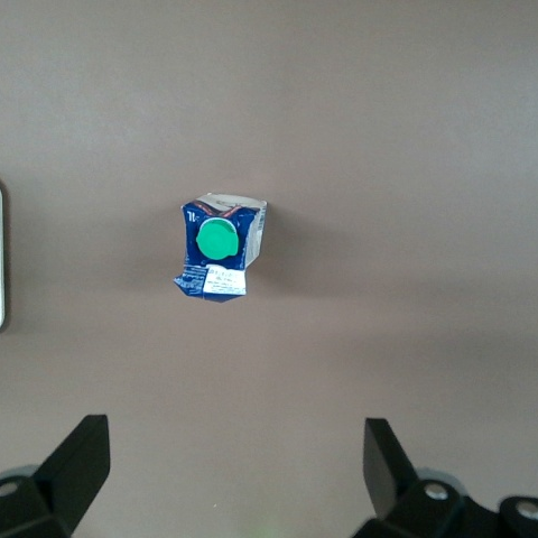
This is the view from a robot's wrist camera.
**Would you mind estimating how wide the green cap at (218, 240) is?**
Probably around 3.4 centimetres.

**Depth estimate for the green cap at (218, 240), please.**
It's about 35.7 centimetres away.

